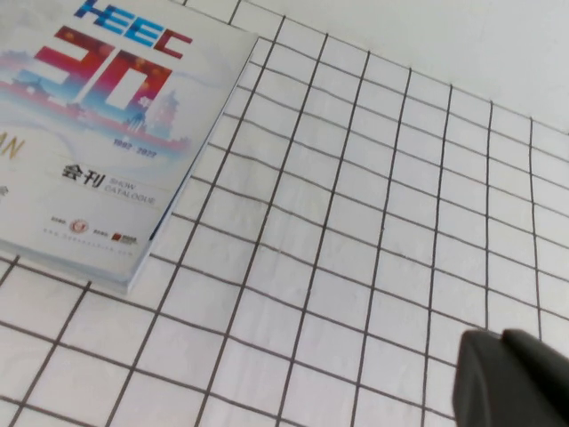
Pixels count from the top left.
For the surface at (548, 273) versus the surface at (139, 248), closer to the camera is the surface at (139, 248).
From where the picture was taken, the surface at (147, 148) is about 40 centimetres away.
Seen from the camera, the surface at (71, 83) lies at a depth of 41 centimetres.
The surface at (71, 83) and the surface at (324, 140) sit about 21 centimetres from each other.
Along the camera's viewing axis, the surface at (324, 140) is 47 centimetres out.
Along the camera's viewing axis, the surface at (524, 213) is 50 centimetres out.
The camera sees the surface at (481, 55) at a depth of 54 centimetres.
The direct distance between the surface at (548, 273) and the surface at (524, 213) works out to 6 centimetres.
